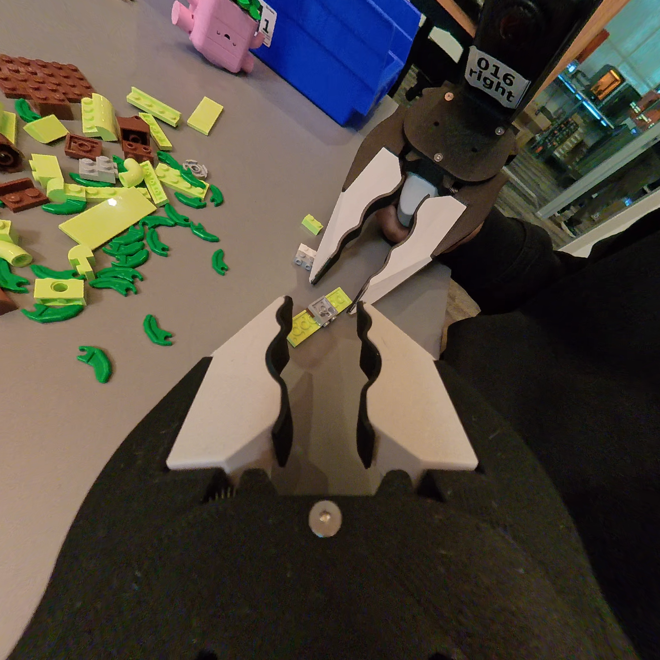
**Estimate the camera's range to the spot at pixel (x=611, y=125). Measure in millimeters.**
Looks like 3888 mm.

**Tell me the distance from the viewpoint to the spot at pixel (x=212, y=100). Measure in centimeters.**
It's about 25.0 cm away.

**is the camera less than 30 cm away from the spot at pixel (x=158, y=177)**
Yes.

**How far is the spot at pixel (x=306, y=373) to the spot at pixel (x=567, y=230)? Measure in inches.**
187.9 in

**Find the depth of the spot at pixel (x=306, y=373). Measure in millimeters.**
174 mm.

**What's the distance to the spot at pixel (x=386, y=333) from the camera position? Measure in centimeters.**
About 10.7 cm from the camera.

